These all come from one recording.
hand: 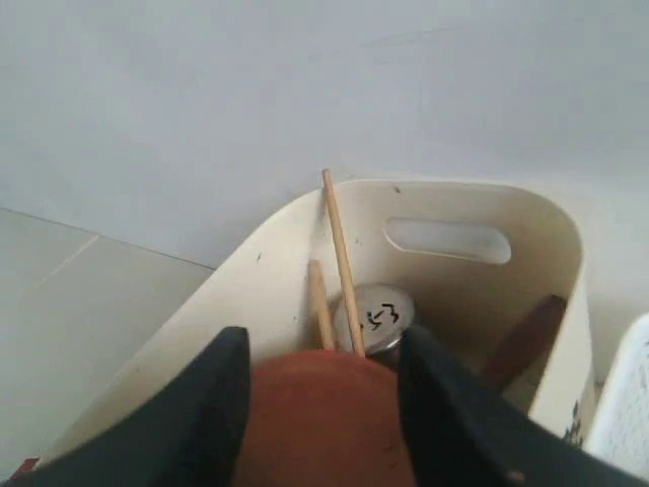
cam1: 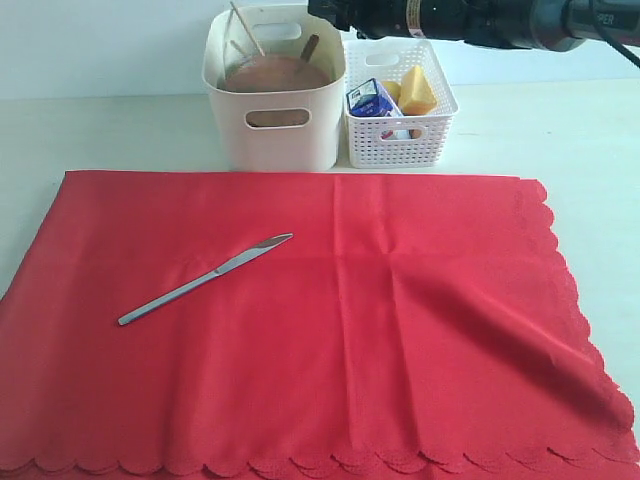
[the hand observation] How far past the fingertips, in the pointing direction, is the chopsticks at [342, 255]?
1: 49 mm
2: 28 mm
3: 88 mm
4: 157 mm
4: 157 mm
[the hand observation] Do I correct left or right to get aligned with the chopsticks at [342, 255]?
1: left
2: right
2: right
